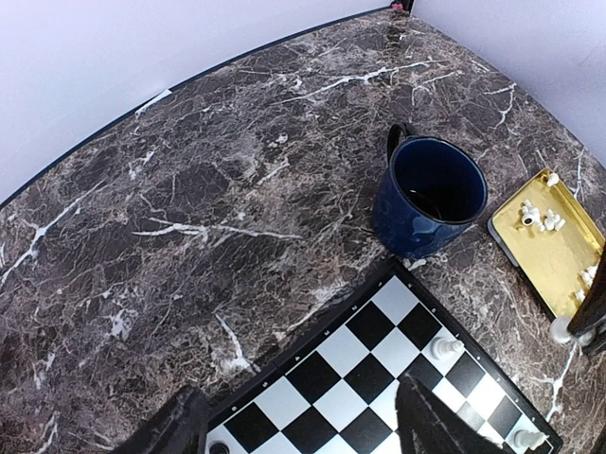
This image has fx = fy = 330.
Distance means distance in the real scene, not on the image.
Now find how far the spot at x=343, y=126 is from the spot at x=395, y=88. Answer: It's about 121 mm.
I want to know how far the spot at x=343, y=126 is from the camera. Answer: It's about 379 mm away.
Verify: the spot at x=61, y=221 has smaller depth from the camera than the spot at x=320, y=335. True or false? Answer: false
